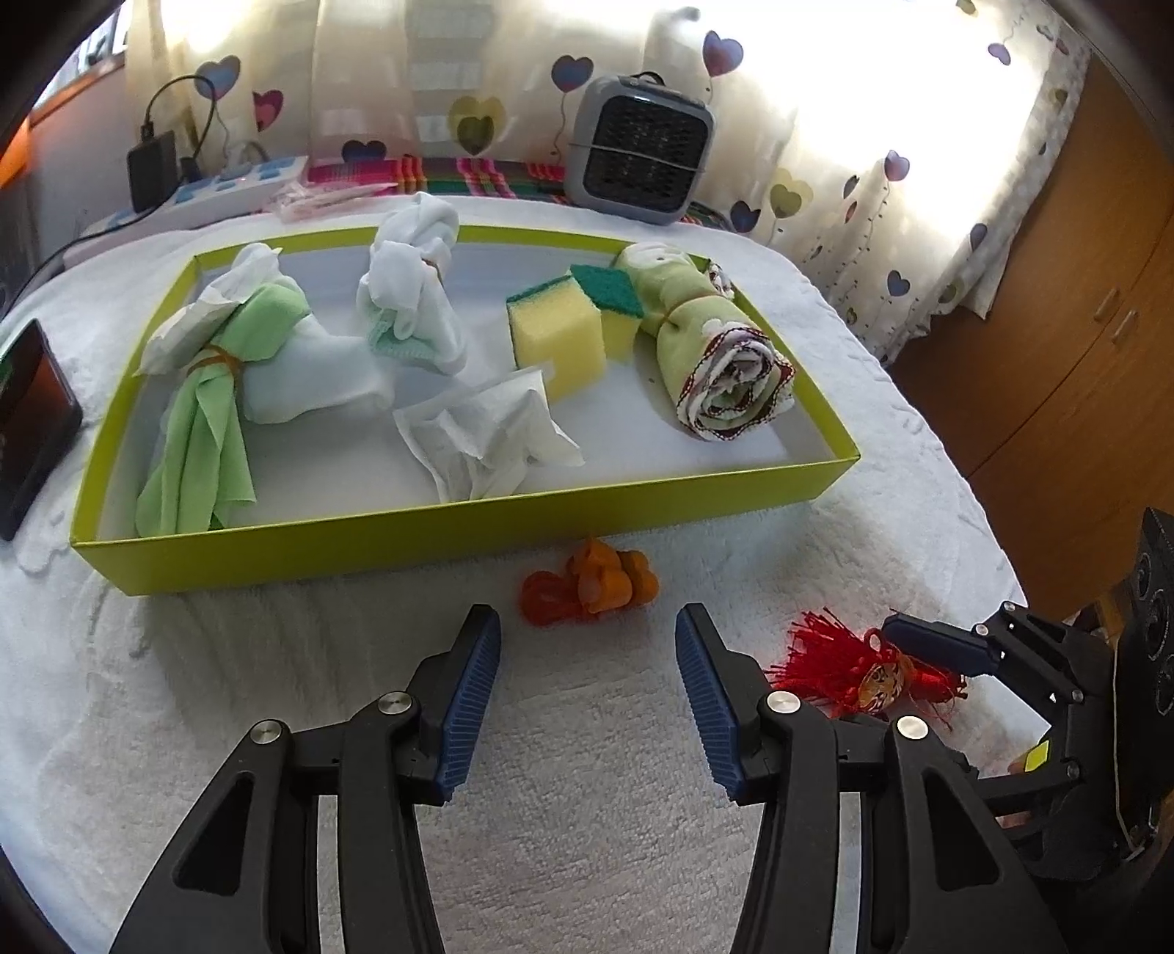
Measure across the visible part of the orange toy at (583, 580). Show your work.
True size: about 4.0 cm
Endpoints: (519, 600), (647, 562)
Size in the image = sqrt((647 - 519)^2 + (600 - 562)^2) = 134 px
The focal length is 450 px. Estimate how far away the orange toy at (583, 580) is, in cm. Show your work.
Distance = focal length * true size / size in the image = 450 * 4.0 / 134 = 13.4 cm
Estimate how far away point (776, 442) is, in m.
0.205
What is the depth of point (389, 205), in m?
0.251
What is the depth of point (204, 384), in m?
0.096
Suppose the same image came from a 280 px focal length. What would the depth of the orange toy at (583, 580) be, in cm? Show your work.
Distance = focal length * true size / size in the image = 280 * 4.0 / 134 = 8.4 cm
